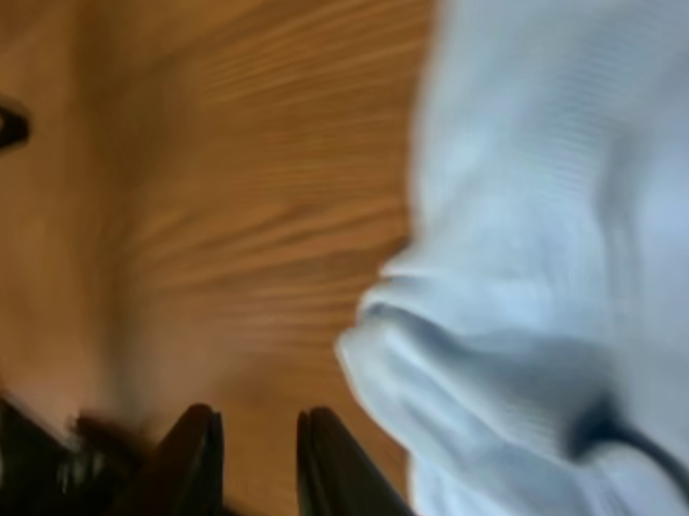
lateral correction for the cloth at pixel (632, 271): Right.
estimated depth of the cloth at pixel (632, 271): 17.4 centimeters.
